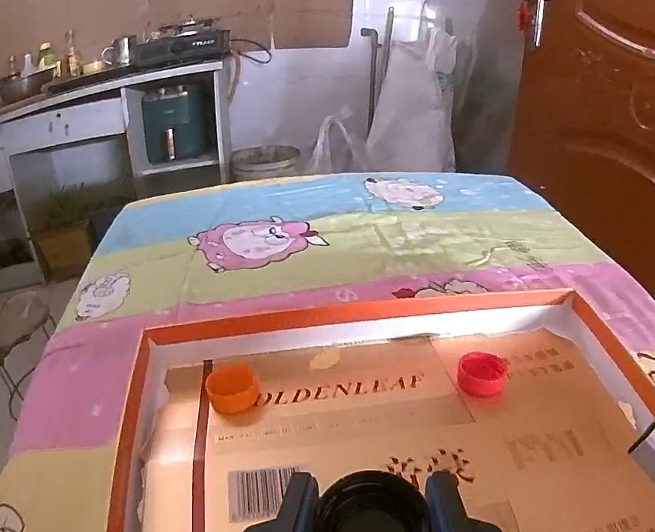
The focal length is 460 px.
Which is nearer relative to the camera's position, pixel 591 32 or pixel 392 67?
pixel 591 32

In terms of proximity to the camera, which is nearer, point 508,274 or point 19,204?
point 508,274

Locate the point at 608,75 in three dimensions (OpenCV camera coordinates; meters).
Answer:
(0.481, -0.377, 0.669)

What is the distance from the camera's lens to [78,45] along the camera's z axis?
1657 mm

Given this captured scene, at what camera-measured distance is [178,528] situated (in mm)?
176

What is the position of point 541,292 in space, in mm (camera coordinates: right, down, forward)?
(150, 14, 298)

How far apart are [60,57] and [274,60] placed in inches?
38.35

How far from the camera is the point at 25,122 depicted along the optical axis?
1.33 m

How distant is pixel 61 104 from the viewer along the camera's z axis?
1.35 meters

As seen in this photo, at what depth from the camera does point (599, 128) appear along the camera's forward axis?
0.72 meters

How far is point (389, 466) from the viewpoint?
20.6cm

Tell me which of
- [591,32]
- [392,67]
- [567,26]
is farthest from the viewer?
[392,67]

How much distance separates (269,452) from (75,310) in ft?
0.79

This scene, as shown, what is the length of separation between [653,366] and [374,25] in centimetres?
196.1

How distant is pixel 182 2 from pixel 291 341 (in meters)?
1.93

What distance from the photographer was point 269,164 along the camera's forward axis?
177.4 cm

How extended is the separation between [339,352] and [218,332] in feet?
0.26

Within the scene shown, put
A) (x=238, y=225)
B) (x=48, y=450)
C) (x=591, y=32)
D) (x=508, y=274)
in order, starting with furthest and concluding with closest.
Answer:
(x=591, y=32) > (x=238, y=225) > (x=508, y=274) > (x=48, y=450)

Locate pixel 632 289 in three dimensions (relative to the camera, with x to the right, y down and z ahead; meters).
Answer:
(0.289, 0.009, 0.372)

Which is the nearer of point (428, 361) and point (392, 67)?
point (428, 361)

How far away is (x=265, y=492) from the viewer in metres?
0.19

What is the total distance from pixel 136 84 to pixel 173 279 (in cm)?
133.1

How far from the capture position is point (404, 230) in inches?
17.75
